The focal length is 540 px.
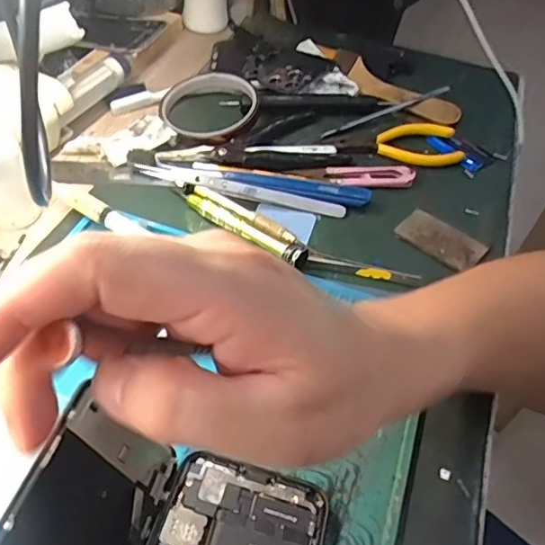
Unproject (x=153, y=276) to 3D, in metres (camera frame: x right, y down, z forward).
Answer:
(-0.030, 0.001, 0.133)

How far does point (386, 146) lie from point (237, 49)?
19.8 cm

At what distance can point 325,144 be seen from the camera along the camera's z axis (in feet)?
1.51

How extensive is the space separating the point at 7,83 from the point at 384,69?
0.36 metres

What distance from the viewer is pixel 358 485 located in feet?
0.88

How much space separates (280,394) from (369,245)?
0.877 feet

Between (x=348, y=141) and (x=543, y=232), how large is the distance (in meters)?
0.92

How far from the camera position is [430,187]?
44.3 centimetres

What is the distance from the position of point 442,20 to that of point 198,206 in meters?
0.59

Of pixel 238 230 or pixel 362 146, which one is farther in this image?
pixel 362 146

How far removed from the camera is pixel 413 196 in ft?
1.43

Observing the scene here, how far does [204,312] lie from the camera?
0.14 metres

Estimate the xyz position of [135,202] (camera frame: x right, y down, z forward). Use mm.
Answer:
(-105, -53, 405)

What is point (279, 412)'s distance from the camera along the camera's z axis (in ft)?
0.47

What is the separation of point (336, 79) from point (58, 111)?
258 mm

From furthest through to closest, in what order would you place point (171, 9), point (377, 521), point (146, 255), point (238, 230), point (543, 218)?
point (543, 218) → point (171, 9) → point (238, 230) → point (377, 521) → point (146, 255)

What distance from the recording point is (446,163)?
17.88 inches

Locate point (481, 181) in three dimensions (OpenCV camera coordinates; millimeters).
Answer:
(172, -75, 455)

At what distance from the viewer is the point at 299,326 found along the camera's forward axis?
0.15m

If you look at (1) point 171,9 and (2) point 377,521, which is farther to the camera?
(1) point 171,9

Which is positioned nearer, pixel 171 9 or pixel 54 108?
pixel 54 108

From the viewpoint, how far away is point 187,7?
58.6cm

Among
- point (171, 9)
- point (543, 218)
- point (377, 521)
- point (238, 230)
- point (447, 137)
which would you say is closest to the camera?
point (377, 521)
